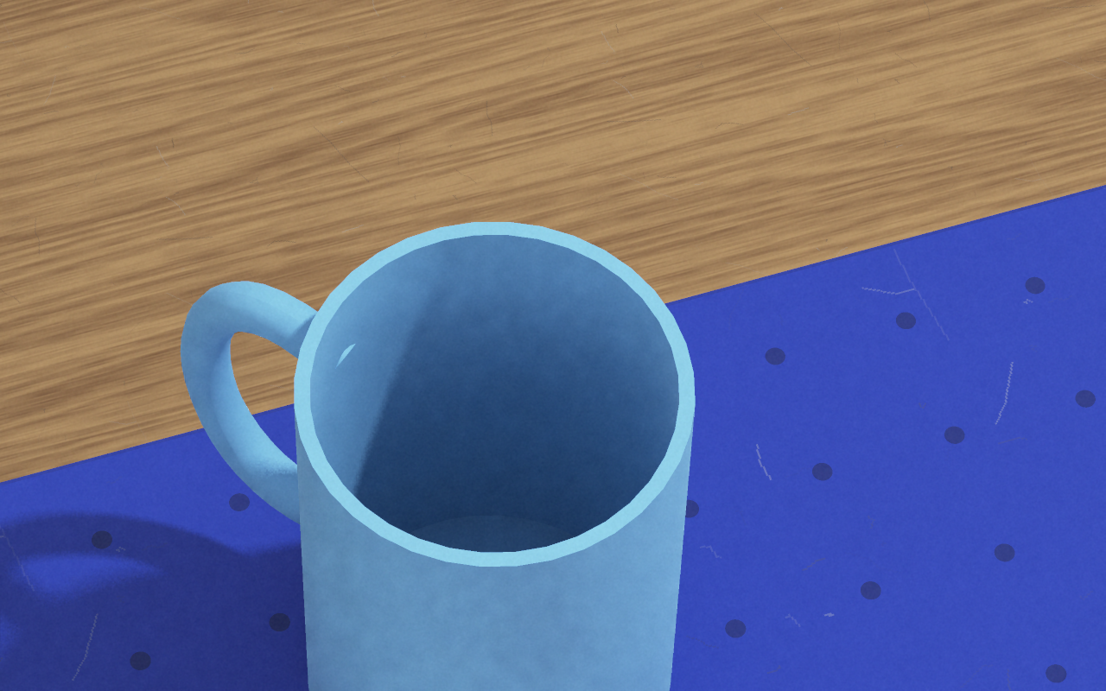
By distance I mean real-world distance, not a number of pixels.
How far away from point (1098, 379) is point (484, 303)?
0.165 meters

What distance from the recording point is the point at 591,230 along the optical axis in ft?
6.982

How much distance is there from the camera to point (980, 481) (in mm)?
1042

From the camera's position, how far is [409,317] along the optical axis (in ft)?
3.130

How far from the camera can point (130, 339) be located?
6.872 ft

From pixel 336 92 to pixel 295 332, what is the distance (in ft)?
4.022

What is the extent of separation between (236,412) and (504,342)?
0.200 ft

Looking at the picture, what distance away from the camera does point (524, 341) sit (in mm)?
969

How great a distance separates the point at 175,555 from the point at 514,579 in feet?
0.476

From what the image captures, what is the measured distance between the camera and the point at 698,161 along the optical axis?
84.56 inches

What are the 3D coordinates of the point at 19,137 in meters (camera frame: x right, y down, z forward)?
(-0.235, -0.092, 2.147)

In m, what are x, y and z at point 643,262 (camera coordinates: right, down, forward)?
(0.039, -0.036, 2.120)

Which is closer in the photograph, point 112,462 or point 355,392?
point 355,392

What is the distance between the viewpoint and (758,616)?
1.024 meters

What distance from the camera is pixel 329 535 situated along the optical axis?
922mm

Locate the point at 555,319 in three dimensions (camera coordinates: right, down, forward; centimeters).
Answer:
(0.0, -0.5, 95.9)

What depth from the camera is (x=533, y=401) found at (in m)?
0.988

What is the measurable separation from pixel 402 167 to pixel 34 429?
0.205 metres

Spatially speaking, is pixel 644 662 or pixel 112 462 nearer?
pixel 644 662

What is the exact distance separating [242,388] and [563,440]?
3.589 feet
